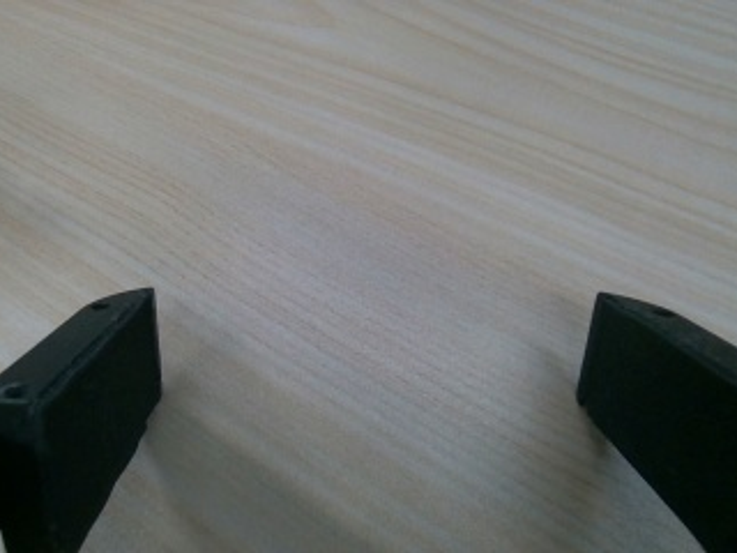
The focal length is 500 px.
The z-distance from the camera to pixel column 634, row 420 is 0.08 meters.
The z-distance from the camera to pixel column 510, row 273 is 0.12 meters.
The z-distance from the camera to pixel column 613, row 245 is 0.12 meters.
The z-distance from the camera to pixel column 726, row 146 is 0.14 meters.
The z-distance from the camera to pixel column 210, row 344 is 0.10 meters.
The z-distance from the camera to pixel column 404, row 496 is 0.09 meters.
